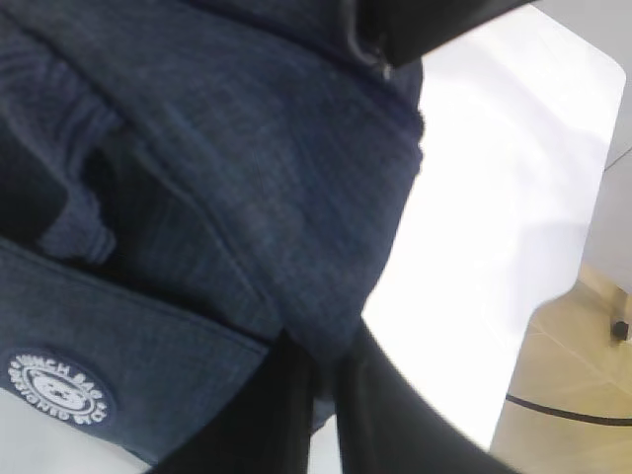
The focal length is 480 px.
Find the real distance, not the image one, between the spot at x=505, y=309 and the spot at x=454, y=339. 5.1 cm
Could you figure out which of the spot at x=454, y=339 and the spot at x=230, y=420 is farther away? The spot at x=454, y=339
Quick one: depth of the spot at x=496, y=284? 32.7 cm
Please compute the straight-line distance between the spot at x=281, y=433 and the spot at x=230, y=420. 0.9 cm
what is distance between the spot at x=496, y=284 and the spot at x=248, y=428 28.6 cm
